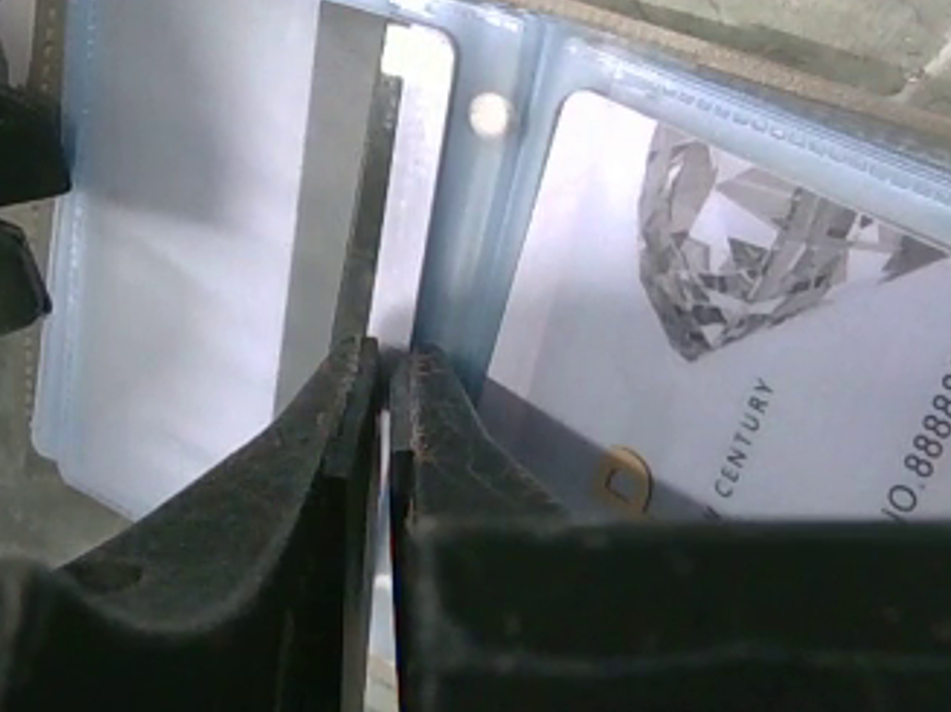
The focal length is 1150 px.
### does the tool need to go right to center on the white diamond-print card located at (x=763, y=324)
Yes

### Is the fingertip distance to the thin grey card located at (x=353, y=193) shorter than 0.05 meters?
Yes

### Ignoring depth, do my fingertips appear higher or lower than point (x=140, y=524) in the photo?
Higher

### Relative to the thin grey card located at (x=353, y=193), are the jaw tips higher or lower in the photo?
Lower

